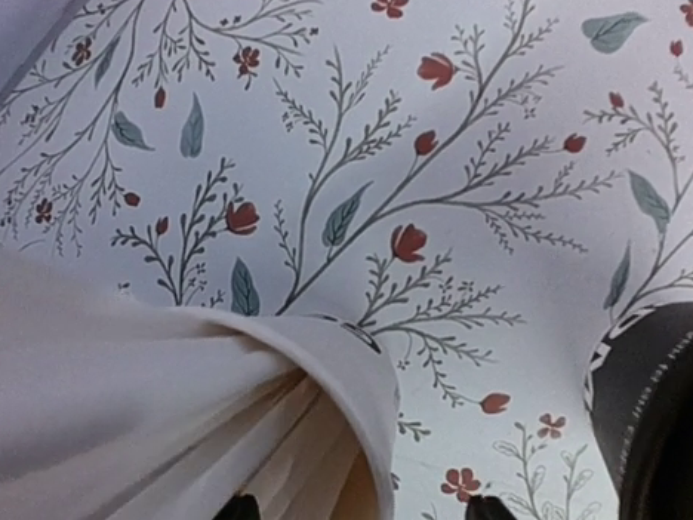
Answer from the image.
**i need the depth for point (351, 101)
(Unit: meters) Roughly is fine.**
0.21m

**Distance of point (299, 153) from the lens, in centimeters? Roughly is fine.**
21cm

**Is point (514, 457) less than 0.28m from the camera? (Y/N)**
Y

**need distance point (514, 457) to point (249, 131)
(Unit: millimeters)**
182mm

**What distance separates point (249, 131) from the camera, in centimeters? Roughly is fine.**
22cm

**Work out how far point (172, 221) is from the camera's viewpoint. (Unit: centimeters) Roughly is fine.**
23cm

